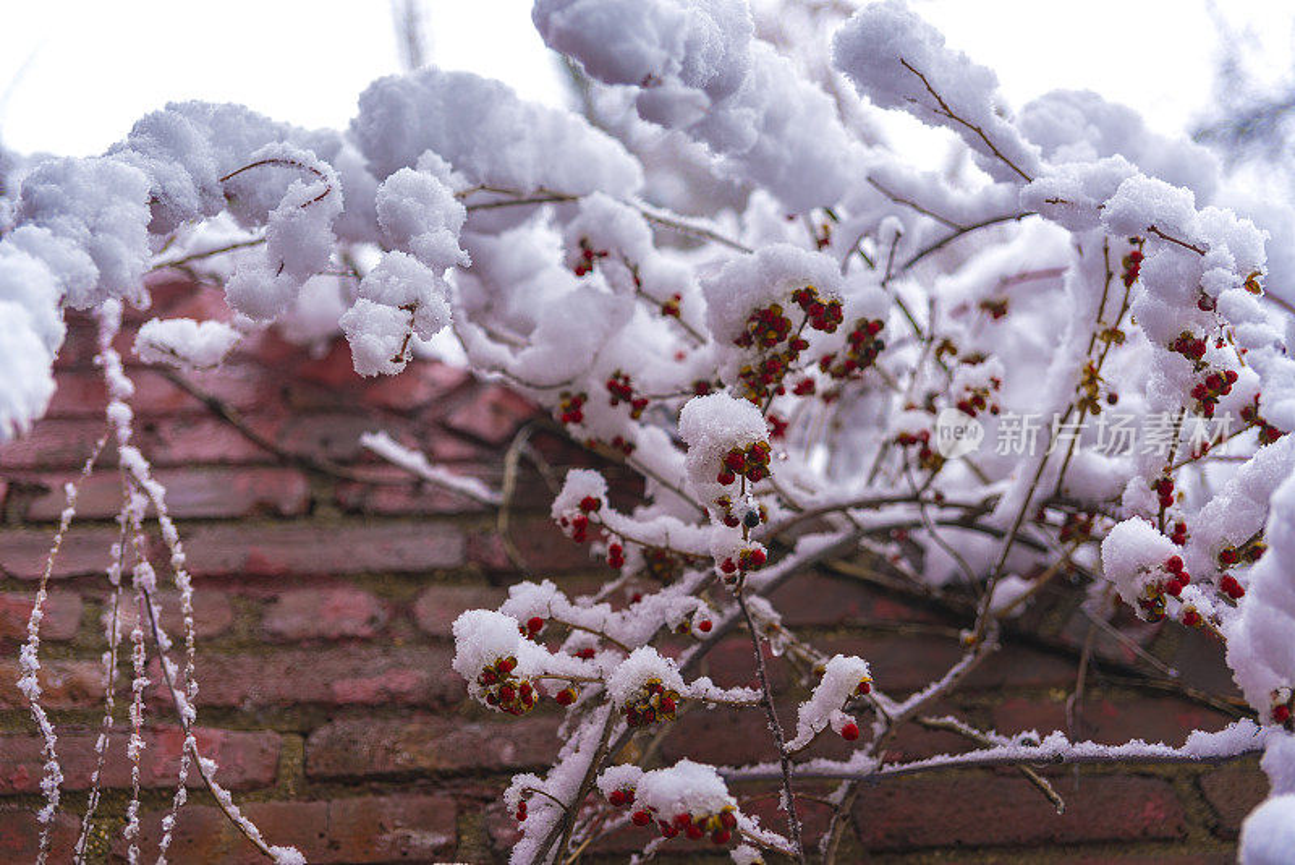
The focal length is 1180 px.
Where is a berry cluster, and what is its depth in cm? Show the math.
Location: (777, 336)
Endpoints: (743, 394), (818, 292)
Apparent span = √((818 - 743)² + (394 - 292)²) = 127 px
True span ≈ 6.4 cm
Distance = focal length × true span / apparent span = 1180 × 6.4 / 127 = 59.5 cm
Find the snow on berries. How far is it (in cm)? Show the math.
Location: (722, 444)
Endpoints: (716, 394), (727, 509)
Apparent span = √((727 - 716)² + (509 - 394)²) = 116 px
True span ≈ 5.1 cm
Distance = focal length × true span / apparent span = 1180 × 5.1 / 116 = 51.9 cm
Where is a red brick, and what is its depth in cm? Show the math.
Location: (1014, 810)
Endpoints: (855, 813), (1182, 810)
Apparent span = √((1182 - 855)² + (813 - 810)²) = 327 px
True span ≈ 19.9 cm
Distance = focal length × true span / apparent span = 1180 × 19.9 / 327 = 71.8 cm
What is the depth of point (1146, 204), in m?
0.539
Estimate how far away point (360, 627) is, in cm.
80.4
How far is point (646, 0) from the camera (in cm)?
51.3
